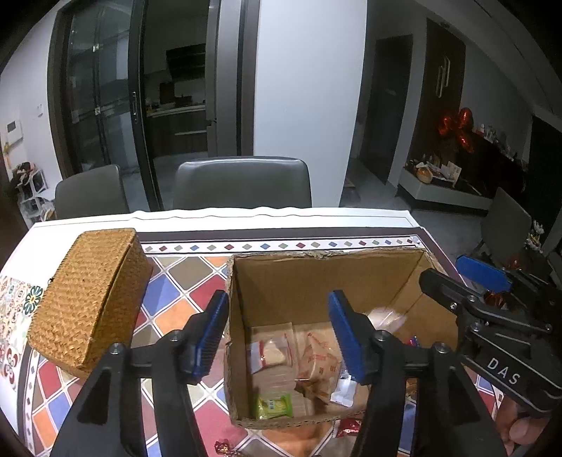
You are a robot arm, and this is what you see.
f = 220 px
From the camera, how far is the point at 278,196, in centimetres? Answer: 56 centimetres
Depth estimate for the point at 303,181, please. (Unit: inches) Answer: 22 inches
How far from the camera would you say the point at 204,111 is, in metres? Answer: 2.52 metres
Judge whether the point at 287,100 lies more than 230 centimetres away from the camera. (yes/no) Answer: no
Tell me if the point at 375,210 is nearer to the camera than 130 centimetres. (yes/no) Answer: yes
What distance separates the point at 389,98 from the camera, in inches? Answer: 84 inches
